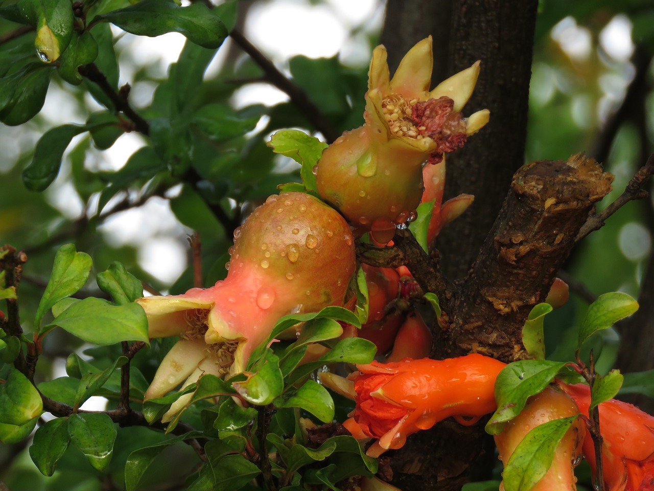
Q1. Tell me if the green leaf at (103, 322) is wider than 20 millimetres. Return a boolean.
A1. False

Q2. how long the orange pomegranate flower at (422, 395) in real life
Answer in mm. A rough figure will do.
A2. 38

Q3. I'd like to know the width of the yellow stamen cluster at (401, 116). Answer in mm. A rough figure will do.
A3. 12

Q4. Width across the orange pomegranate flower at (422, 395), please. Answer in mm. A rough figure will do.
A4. 16

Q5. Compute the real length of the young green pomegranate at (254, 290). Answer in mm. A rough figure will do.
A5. 62

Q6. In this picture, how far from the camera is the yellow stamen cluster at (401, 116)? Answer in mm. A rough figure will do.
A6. 260

